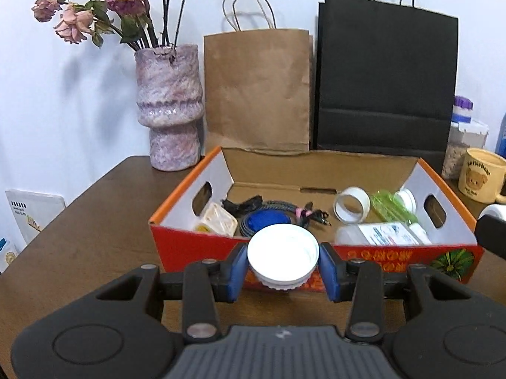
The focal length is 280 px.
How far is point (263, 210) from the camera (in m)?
0.37
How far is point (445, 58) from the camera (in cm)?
40.3
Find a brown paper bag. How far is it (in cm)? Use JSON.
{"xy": [258, 97], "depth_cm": 49.7}
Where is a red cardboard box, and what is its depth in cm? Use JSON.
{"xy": [237, 174], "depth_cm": 45.7}
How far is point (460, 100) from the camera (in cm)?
44.6
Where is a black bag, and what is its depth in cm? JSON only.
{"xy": [386, 60], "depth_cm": 41.9}
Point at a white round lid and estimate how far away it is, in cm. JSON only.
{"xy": [282, 252], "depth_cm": 13.8}
